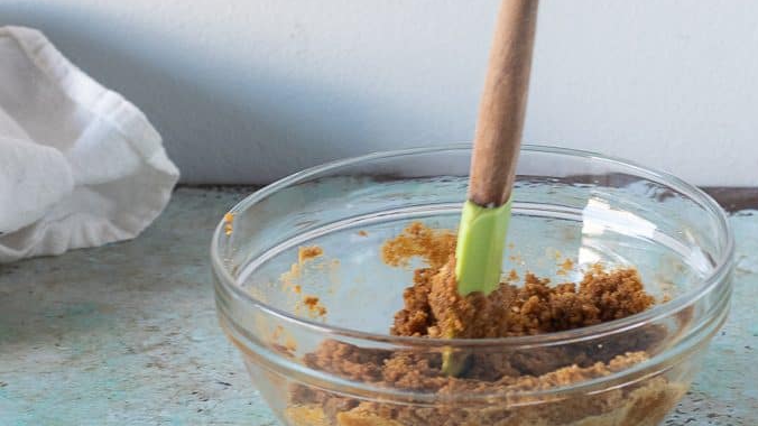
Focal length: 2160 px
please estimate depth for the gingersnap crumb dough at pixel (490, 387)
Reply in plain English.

The gingersnap crumb dough at pixel (490, 387) appears at a camera distance of 0.715 m.

